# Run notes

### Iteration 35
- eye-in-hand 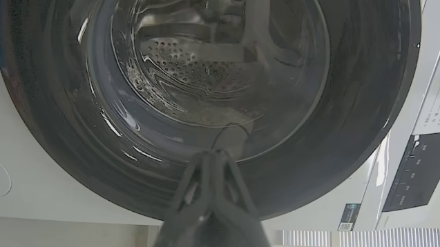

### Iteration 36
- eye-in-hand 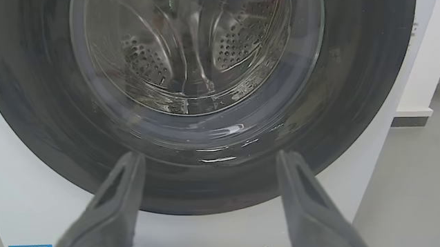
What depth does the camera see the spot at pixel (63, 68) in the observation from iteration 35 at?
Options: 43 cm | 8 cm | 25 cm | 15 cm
43 cm

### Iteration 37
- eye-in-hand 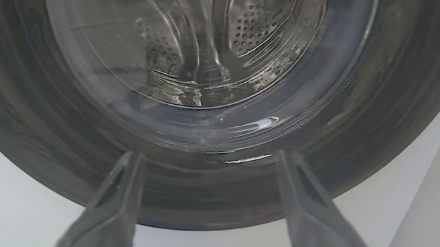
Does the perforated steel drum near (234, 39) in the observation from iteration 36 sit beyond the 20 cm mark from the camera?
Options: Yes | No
Yes
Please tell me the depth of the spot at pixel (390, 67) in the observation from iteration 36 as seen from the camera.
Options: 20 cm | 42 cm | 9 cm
42 cm
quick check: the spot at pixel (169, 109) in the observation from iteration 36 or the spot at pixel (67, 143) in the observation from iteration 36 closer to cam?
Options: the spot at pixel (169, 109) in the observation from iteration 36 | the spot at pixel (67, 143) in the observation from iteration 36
the spot at pixel (67, 143) in the observation from iteration 36
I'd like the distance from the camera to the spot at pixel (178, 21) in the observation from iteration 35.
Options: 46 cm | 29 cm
46 cm
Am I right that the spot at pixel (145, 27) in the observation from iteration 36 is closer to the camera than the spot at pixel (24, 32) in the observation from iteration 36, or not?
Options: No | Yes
No
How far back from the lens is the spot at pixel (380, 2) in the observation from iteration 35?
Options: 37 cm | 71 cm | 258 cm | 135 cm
37 cm
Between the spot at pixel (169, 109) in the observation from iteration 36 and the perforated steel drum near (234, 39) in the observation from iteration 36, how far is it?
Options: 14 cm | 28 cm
14 cm
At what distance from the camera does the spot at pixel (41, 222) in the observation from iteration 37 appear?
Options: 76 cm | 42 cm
42 cm
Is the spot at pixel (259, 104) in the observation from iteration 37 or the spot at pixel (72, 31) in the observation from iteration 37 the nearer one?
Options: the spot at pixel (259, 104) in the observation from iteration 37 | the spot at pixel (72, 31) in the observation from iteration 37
the spot at pixel (72, 31) in the observation from iteration 37
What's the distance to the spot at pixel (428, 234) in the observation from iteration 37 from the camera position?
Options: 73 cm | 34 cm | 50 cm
73 cm
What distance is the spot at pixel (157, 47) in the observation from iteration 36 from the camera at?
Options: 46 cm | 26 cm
46 cm
